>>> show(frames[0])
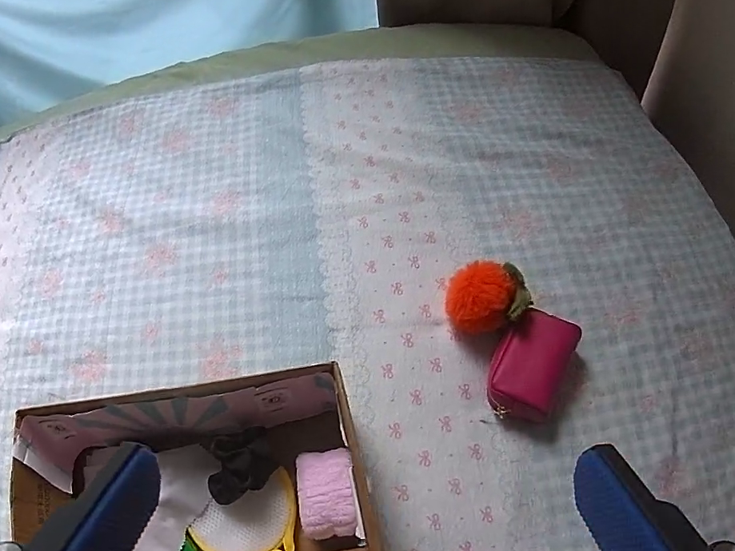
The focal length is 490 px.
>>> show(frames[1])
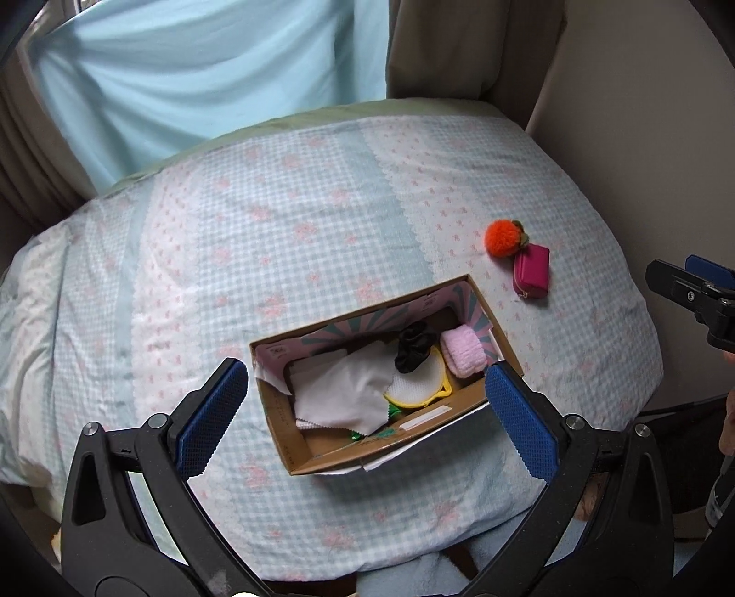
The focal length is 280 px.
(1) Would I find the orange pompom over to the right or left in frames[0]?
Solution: right
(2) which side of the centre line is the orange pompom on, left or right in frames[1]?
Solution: right
